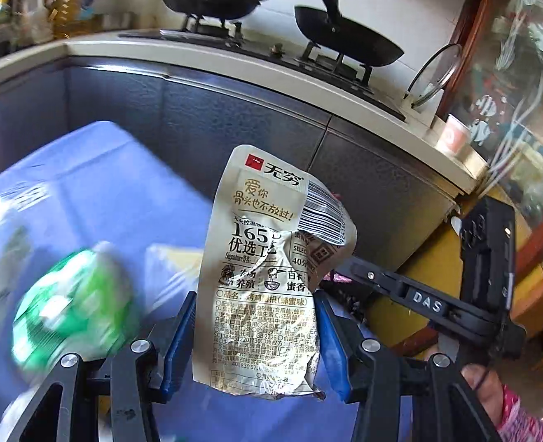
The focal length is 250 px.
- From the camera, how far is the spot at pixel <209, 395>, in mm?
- Around 171 mm
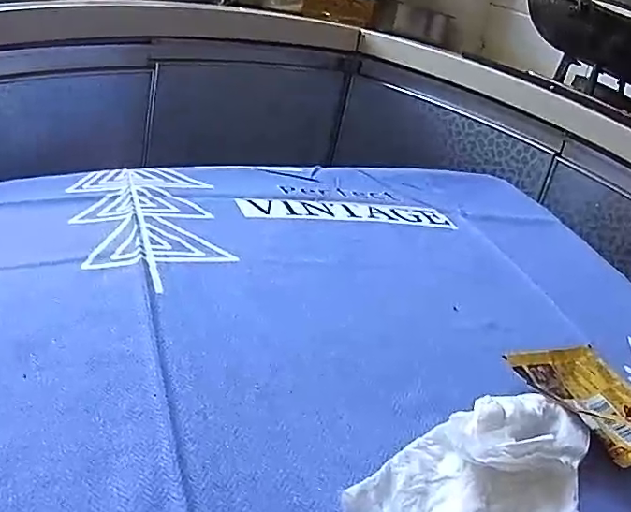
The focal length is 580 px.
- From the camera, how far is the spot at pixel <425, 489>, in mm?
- Around 198 mm
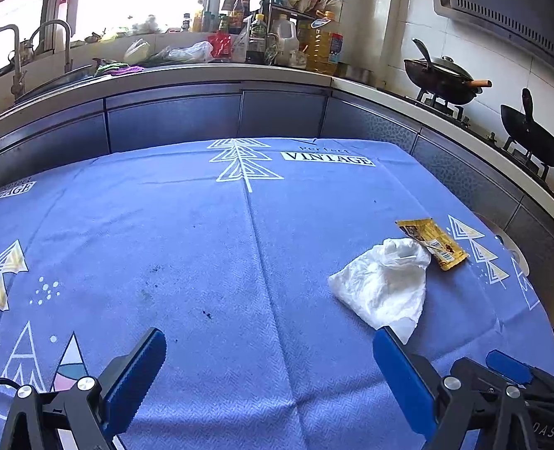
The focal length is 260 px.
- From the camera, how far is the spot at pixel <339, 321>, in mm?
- Around 183 mm
